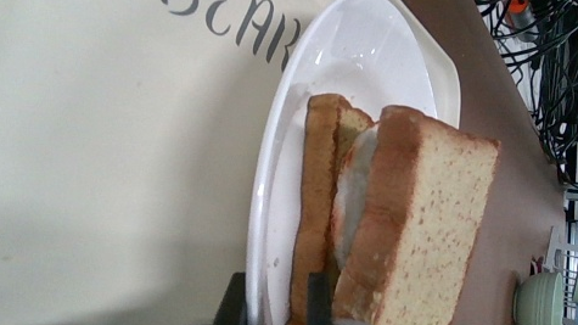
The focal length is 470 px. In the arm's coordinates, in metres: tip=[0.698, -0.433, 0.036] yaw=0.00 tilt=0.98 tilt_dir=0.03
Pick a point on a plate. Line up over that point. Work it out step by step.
Plate: pixel (359, 52)
Going straight down, the gripper lands at: (207, 279)
Gap right in the picture ≈ 0.088 m
Gap up in the picture ≈ 0.092 m
Picture right, in the arm's axes = (cos(yaw), sin(yaw)) = (cos(0.00), sin(0.00)) = (1.000, 0.000)
Picture up, in the arm's axes = (-sin(yaw), cos(yaw)) = (0.000, 1.000)
Move = gap right * picture right + gap up * picture up = 0.088 * (1.000, 0.000) + 0.092 * (0.000, 1.000) = (0.088, 0.092) m
Target = tip + move = (0.698, -0.433) + (0.088, 0.092) = (0.786, -0.341) m
Distance to move = sqrt(0.088^2 + 0.092^2) = 0.127 m
Lined up before moving (within 0.02 m)? 0.127 >= 0.02, so no
